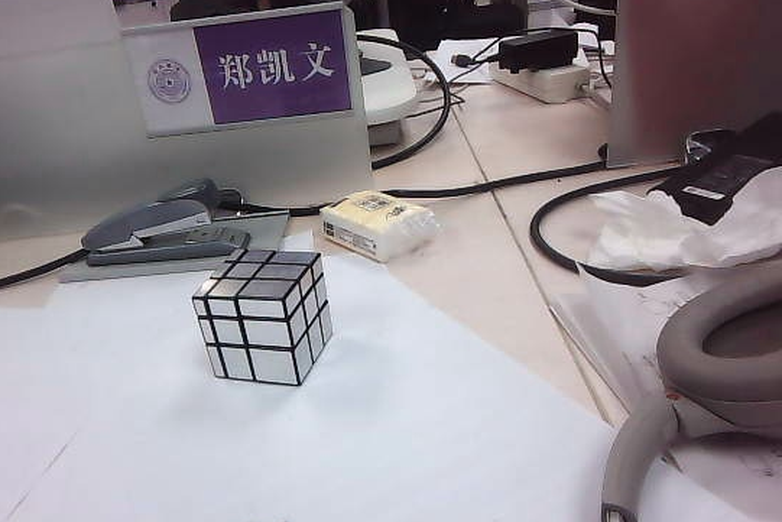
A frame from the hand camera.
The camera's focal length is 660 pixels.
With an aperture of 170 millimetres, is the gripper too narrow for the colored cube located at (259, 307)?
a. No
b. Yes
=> a
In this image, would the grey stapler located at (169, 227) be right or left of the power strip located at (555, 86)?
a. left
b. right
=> a
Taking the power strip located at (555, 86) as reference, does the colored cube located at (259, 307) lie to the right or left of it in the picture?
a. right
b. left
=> b
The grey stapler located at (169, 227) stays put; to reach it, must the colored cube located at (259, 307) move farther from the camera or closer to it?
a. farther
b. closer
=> a
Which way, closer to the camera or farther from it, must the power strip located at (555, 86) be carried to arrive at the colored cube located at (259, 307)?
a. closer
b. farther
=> a
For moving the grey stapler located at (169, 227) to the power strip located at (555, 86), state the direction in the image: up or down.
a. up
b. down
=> a
